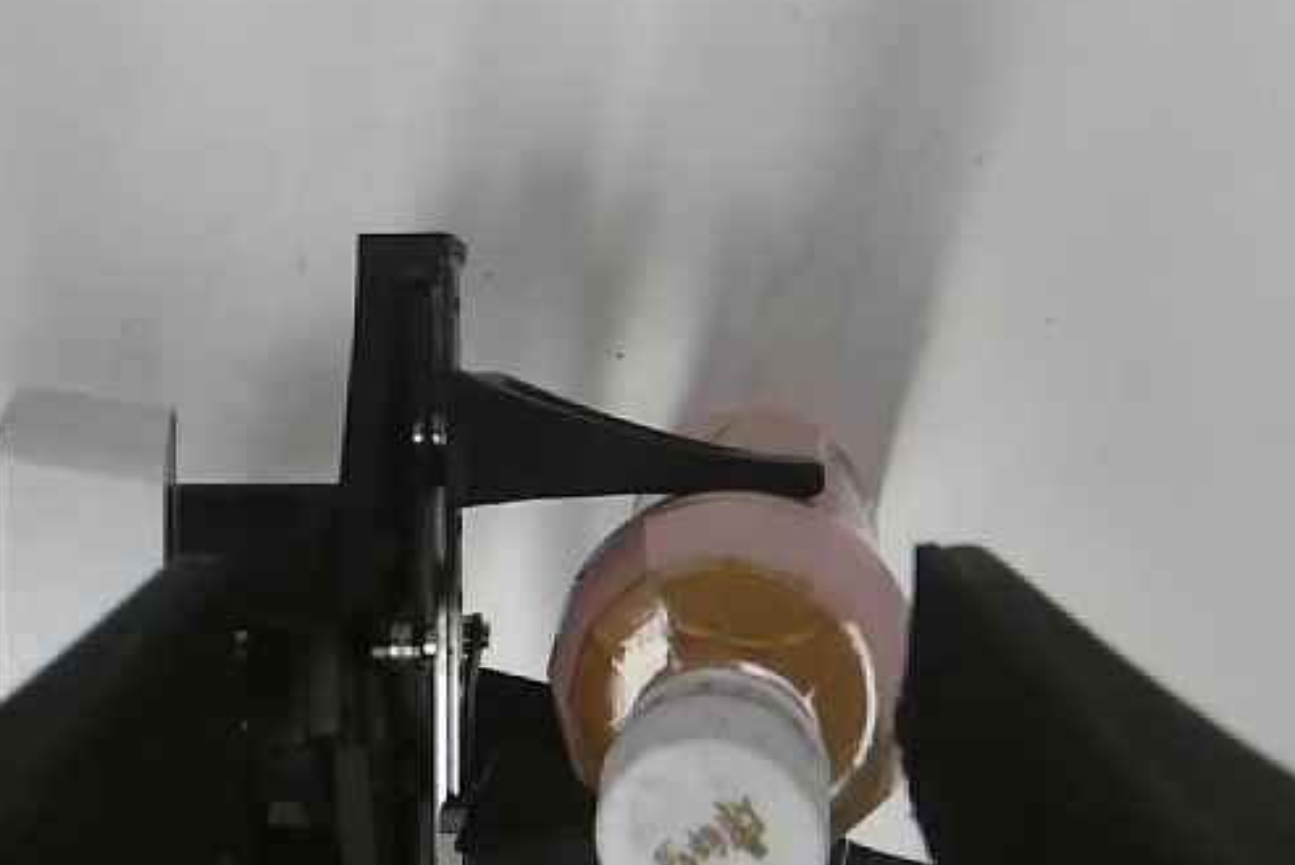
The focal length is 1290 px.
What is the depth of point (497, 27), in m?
0.382
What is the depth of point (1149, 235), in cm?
35.6
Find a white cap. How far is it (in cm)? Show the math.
Pixel: (715, 779)
Opposite edges: (597, 809), (828, 809)
Size in the image = 828 − 597 = 231 px
True size ≈ 2.9 cm
Depth = focal length × true size ÷ size in the image = 1290 × 2.9 ÷ 231 = 16.2 cm
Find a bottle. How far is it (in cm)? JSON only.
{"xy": [726, 666], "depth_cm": 18.5}
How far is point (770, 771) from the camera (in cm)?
16.1
